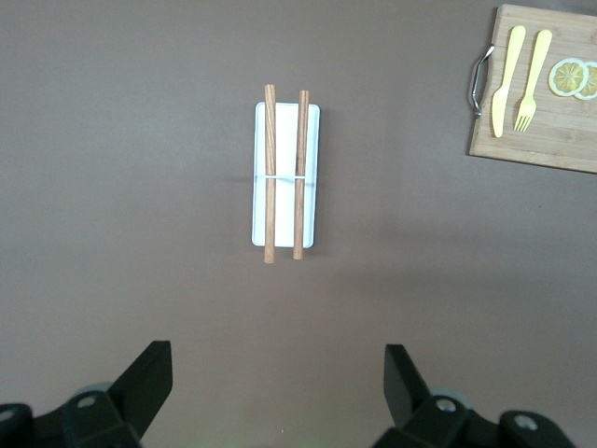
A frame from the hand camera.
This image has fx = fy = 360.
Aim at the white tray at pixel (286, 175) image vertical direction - up
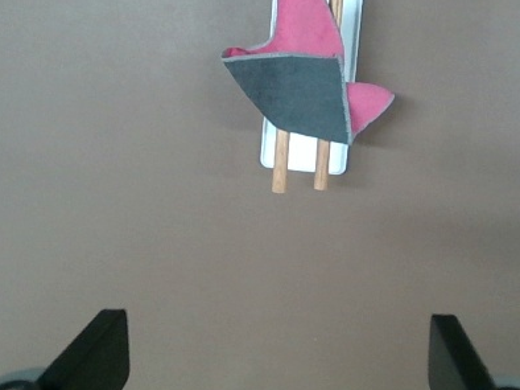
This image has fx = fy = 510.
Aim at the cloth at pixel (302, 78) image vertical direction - up
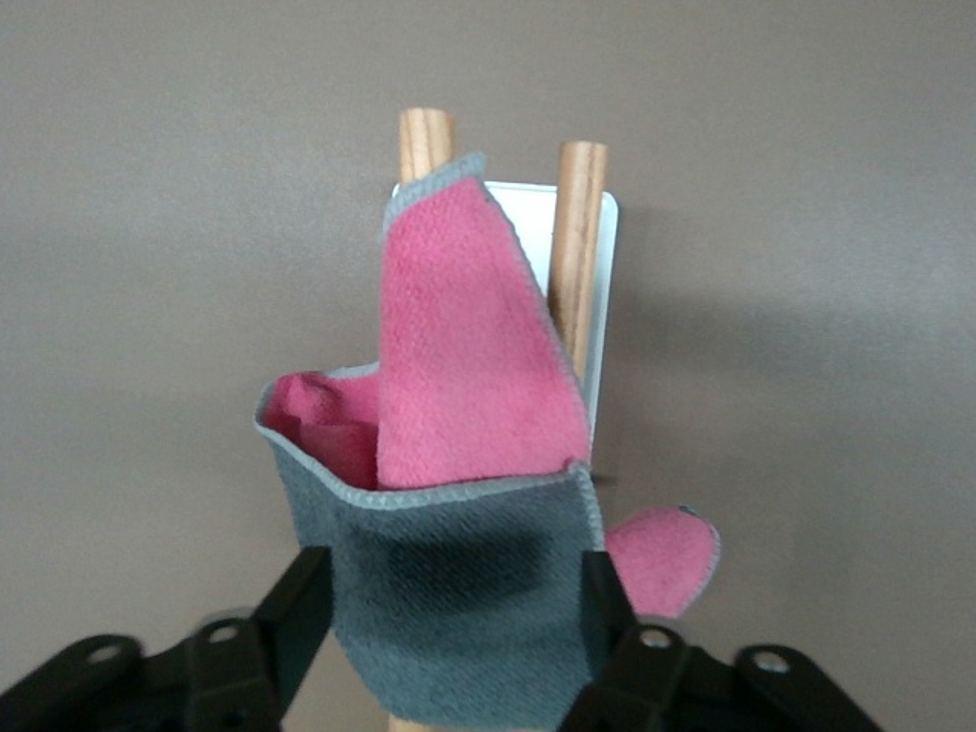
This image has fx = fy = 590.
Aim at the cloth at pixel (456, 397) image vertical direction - up
